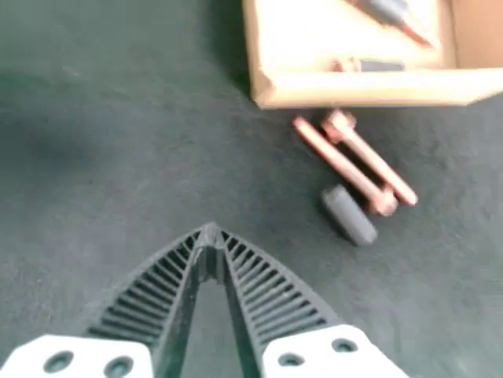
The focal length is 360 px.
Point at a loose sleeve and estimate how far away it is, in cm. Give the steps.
Location: (349, 213)
Edge pixels: (326, 188), (368, 244)
Size in the image = sqrt((368 - 326)**2 + (244 - 188)**2) = 70 px
True size ~ 4.1 cm
Distance from the camera = focal length * true size / size in the image = 360 * 4.1 / 70 = 21.1 cm
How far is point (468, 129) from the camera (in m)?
0.228
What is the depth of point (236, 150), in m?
0.202
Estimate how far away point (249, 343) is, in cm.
8.3
